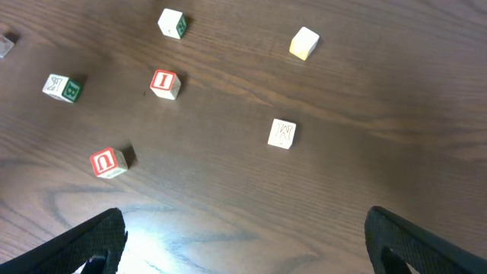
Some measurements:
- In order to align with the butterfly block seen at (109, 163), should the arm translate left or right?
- Left, I think.
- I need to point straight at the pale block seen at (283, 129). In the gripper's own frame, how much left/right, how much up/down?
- To center the pale block seen at (283, 129) on the tool axis, the gripper moves 5.4 centimetres right and 5.7 centimetres down.
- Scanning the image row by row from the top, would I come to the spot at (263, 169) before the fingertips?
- Yes.
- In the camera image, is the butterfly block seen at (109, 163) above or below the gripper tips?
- In the camera image, the butterfly block seen at (109, 163) is above the gripper tips.
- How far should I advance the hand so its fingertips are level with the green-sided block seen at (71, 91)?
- 28.8 centimetres from the fingertips.
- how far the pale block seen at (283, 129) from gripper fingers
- Distance is 24.1 centimetres.
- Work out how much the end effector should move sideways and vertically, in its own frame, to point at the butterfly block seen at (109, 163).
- The gripper should go 17.3 centimetres left and 9.4 centimetres down.
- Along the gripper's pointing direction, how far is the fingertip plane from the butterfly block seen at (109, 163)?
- About 20.3 centimetres.
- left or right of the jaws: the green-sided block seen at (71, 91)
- Left!
